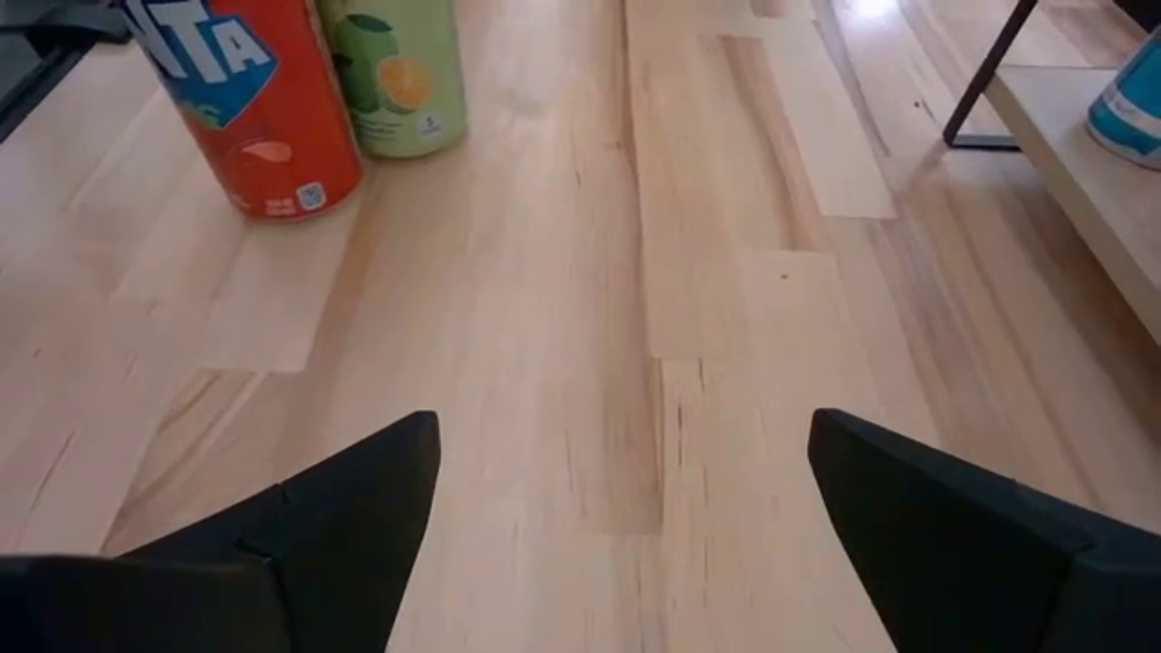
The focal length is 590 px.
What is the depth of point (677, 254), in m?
0.281
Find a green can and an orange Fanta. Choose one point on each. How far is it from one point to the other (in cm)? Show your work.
Green can: pixel (392, 38), depth ≈ 25.4 cm
Orange Fanta: pixel (236, 48), depth ≈ 20.9 cm
Difference in the image plane ≈ 4.9 cm
Depth difference = 25.4 - 20.9 = 4.5 cm
Distance = sqrt(difference in the image plane^2 + depth difference^2) = sqrt(4.9^2 + 4.5^2) = 6.7 cm
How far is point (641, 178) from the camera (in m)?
0.312
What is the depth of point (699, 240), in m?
0.287
